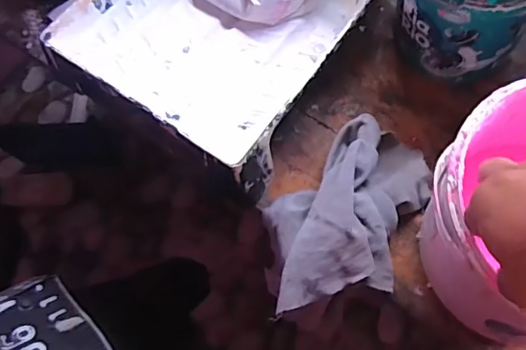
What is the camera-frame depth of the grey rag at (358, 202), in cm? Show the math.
Edges: (368, 114), (278, 316)
Actual span across the view ≈ 21.8 cm
Apparent span = √((368 − 278)² + (316 − 114)²) = 221 px
Focal length ≈ 500 px
Depth = focal length × actual span ÷ apparent span = 500 × 21.8 ÷ 221 = 49.3 cm
